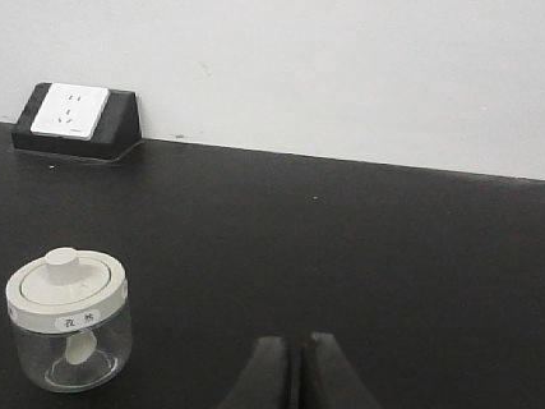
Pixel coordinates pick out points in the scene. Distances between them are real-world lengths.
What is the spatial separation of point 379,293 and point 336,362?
49.3 cm

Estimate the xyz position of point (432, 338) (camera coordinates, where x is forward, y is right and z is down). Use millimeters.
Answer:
(529, 136, 114)

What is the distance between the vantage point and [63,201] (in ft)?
2.461

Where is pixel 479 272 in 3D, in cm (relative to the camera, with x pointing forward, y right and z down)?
(62.3, 20.8, 6.9)

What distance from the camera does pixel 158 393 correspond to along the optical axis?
47.0 centimetres

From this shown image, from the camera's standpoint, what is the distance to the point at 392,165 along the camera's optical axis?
858 mm

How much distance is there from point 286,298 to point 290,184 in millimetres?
246

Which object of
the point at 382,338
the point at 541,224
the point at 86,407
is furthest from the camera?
the point at 541,224

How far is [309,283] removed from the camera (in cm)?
60.1

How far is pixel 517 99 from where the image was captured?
0.790 metres

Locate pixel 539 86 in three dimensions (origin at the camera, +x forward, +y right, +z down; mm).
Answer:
(777, 331, -147)

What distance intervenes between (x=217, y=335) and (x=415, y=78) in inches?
17.77

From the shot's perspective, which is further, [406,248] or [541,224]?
[541,224]

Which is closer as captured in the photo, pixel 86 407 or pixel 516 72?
pixel 86 407

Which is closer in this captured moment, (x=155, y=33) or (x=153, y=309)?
(x=153, y=309)

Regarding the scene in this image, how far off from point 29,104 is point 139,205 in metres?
0.282

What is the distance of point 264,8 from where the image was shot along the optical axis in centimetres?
81.3

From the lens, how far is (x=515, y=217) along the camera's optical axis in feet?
2.383

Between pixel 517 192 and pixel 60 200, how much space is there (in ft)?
1.843

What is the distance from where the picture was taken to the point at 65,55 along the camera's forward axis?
2.997 ft

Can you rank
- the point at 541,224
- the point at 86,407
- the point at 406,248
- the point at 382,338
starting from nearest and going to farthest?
the point at 86,407 < the point at 382,338 < the point at 406,248 < the point at 541,224

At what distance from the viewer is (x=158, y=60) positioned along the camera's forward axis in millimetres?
882

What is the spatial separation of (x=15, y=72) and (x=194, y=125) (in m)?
0.276
